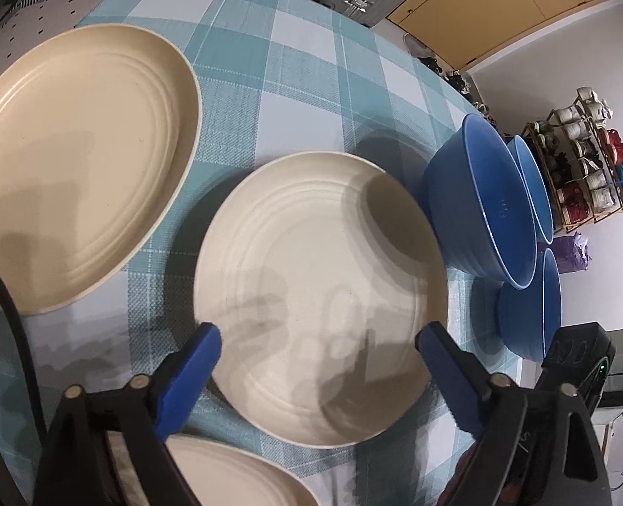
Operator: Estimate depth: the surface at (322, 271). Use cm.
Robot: 19.1
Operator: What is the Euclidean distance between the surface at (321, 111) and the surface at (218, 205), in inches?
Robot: 5.1
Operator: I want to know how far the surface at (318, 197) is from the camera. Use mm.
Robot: 195
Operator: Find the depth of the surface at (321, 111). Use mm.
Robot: 218
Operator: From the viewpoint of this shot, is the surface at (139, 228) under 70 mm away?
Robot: nope
